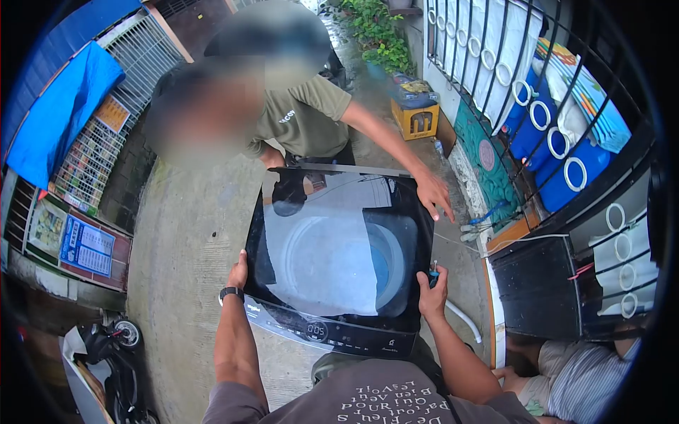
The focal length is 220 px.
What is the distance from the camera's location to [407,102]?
4.294 feet

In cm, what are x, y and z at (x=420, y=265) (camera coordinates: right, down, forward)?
(21.9, 13.1, 49.8)

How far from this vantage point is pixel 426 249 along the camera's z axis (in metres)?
0.51

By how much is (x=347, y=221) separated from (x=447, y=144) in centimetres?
131.5

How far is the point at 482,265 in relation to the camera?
3.707 ft

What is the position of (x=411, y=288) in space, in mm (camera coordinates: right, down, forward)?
(196, 184, 486)

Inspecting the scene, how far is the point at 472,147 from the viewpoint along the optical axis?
1248 millimetres

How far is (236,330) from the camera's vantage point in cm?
39.2

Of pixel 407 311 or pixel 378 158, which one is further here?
pixel 378 158

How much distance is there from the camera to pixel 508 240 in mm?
871

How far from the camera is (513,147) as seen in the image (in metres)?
0.58

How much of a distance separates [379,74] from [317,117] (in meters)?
1.65

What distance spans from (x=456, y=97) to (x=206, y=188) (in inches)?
97.85

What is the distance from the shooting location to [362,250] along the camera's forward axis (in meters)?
0.54

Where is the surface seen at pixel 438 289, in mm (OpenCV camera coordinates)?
(252, 181, 449)

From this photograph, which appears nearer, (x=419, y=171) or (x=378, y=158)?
(x=419, y=171)

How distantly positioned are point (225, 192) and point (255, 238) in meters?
1.61

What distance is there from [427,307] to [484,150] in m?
1.18

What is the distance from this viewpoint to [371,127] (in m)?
0.51

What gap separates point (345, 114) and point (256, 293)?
557 millimetres
